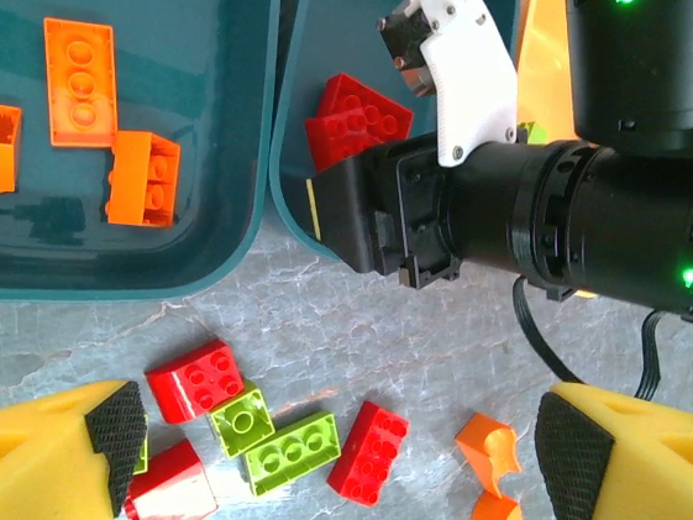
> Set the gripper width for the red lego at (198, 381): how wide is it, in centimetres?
4.8 centimetres
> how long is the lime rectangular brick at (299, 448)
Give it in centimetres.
6.4 centimetres
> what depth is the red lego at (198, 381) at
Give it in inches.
10.9 inches
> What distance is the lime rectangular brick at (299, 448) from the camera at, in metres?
0.321 metres
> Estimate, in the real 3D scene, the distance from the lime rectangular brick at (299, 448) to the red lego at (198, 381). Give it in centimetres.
9.2 centimetres
